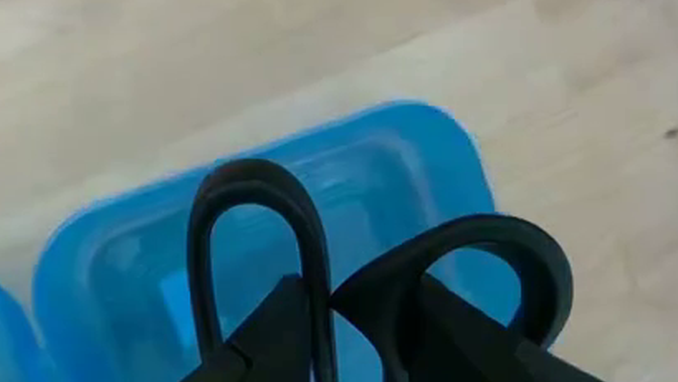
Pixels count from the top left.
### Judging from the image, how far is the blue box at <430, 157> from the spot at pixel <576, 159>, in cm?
They're about 6.6 cm apart.

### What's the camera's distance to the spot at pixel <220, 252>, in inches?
Looks like 7.0 in.

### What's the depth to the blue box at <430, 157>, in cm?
Its depth is about 20.3 cm.

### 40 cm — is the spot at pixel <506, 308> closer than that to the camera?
yes

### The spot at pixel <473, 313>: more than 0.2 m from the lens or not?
no

